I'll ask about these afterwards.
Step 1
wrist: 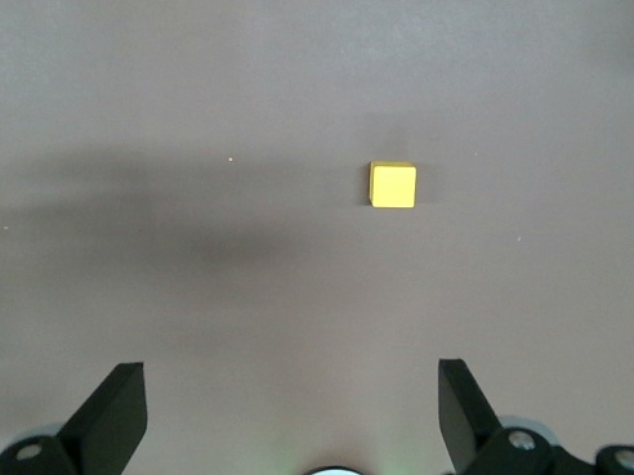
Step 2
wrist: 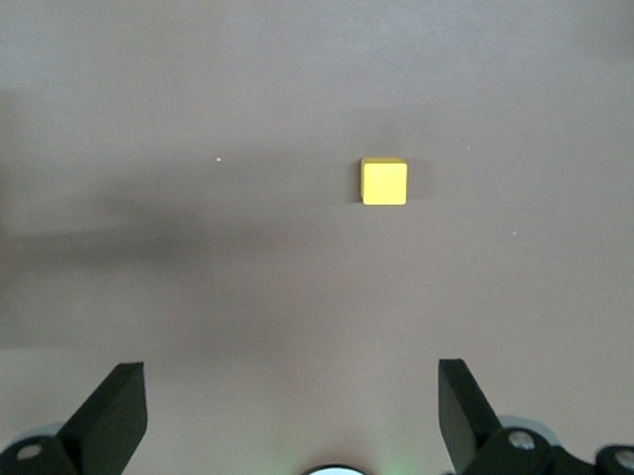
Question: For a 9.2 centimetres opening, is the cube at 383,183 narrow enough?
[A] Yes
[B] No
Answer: A

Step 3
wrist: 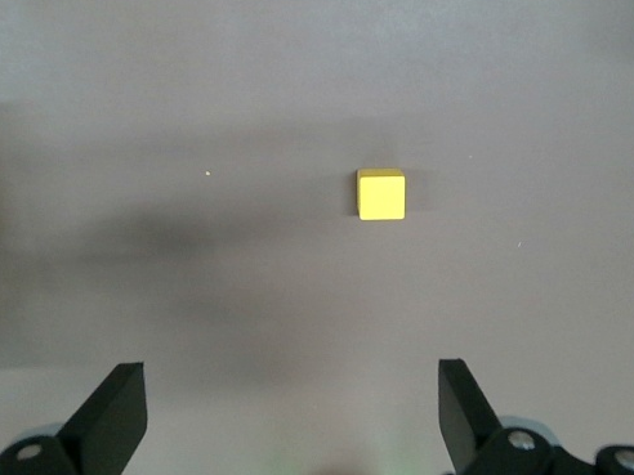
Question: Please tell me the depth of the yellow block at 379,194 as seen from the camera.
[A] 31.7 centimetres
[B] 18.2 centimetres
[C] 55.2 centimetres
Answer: C

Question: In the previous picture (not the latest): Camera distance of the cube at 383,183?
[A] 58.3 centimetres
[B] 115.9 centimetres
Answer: A

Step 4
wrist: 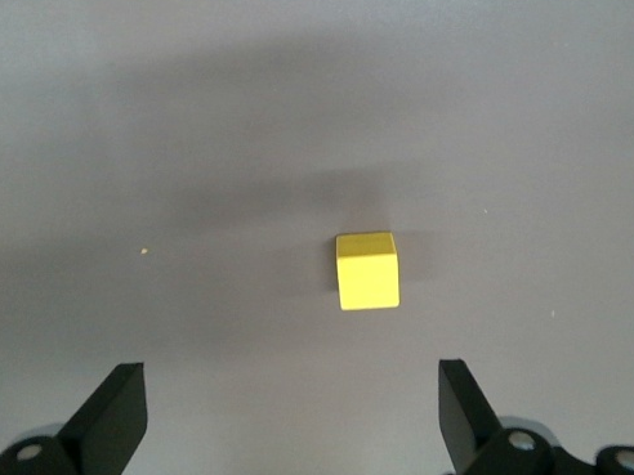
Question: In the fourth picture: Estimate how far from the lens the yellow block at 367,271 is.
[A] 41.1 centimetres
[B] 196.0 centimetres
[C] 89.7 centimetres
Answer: A

